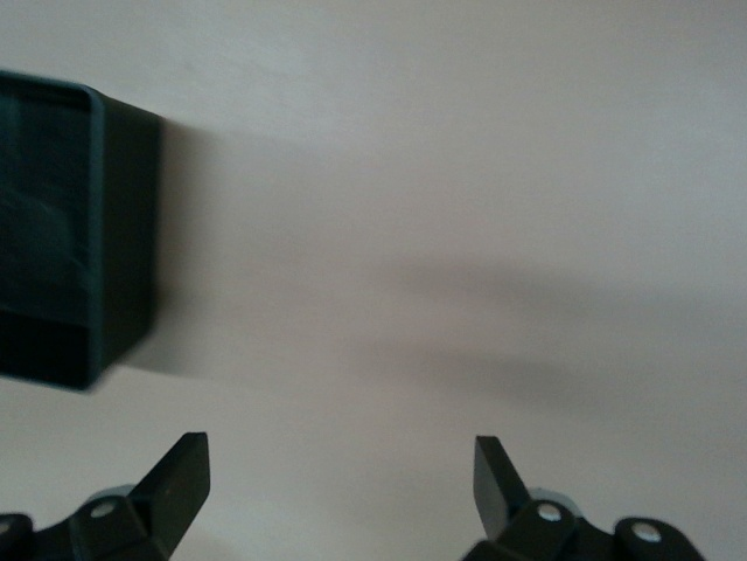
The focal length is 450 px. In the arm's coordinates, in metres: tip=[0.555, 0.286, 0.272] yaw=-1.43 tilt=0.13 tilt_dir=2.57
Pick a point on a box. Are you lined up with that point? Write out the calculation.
Box: pixel (78, 151)
Spot straight below the gripper: (387, 283)
Error right in the picture ≈ -0.287 m
Error up in the picture ≈ 0.125 m
Picture right, in the arm's axes = (cos(yaw), sin(yaw)) = (cos(-1.43), sin(-1.43)) = (0.140, -0.990)
Picture up, in the arm's axes = (-sin(yaw), cos(yaw)) = (0.990, 0.140)
Move = error right · picture right + error up · picture up = -0.287 · (0.140, -0.990) + 0.125 · (0.990, 0.140) = (0.084, 0.302) m
Goal = tip + move = (0.555, 0.286) + (0.084, 0.302) = (0.639, 0.588) m
Distance to move = √(0.084² + 0.302²) = 0.313 m
Lined up (within 0.02 m)? 0.313 ≥ 0.02, so no
